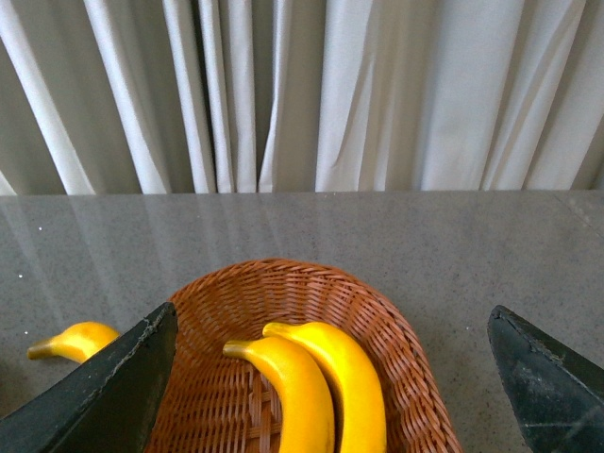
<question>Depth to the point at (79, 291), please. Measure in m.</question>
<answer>about 0.457 meters</answer>
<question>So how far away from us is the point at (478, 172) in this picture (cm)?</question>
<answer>about 62.5 centimeters</answer>
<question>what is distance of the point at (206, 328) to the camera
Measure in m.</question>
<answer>about 0.365 meters</answer>
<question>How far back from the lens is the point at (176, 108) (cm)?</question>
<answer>about 60.8 centimeters</answer>
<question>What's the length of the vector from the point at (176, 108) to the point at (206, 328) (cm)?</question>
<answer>about 39.8 centimeters</answer>
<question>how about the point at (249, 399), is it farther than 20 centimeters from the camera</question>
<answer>yes</answer>
